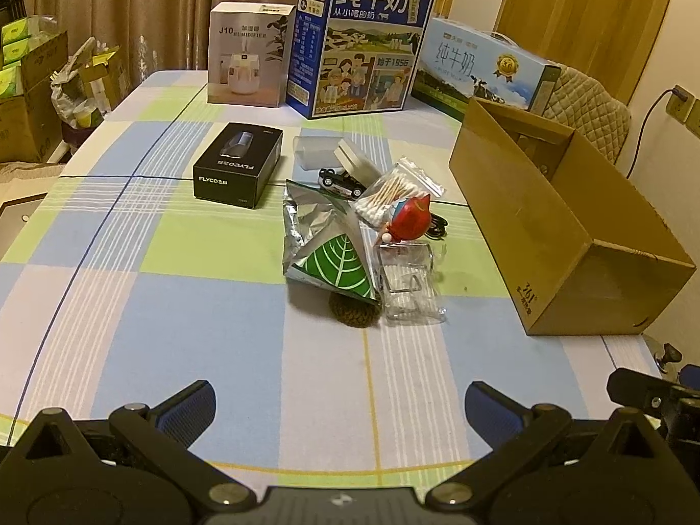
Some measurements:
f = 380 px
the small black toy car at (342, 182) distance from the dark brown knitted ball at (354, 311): 8 inches
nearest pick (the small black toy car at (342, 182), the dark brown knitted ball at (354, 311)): the dark brown knitted ball
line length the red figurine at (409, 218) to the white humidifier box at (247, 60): 17 inches
